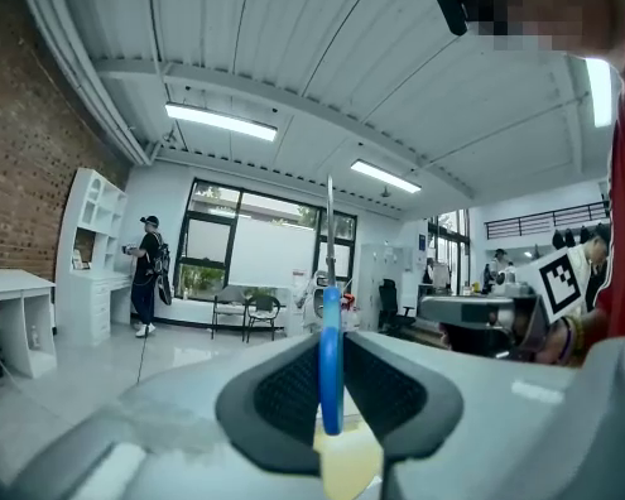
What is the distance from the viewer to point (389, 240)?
14.601 ft

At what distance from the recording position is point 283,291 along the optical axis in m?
3.72

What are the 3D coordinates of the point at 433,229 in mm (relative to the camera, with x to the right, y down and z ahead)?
(3669, -594, 5097)

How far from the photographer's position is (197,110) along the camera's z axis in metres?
1.42

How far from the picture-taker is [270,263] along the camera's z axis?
144.29 inches

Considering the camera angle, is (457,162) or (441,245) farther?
(441,245)

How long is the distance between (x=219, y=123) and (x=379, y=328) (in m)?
4.12

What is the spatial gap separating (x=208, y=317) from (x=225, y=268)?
902 millimetres

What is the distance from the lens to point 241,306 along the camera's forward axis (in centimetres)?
320.9

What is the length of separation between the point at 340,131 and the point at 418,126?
0.91 meters

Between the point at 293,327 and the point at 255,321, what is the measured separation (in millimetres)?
670

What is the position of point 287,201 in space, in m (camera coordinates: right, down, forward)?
(-0.523, -0.987, 3.795)

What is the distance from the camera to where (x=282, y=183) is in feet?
11.13

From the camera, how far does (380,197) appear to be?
12.701 ft

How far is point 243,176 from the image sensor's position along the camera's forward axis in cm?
315.5

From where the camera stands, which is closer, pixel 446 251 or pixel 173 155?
pixel 173 155

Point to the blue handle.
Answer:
(331, 349)

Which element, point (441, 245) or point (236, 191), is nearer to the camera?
point (236, 191)
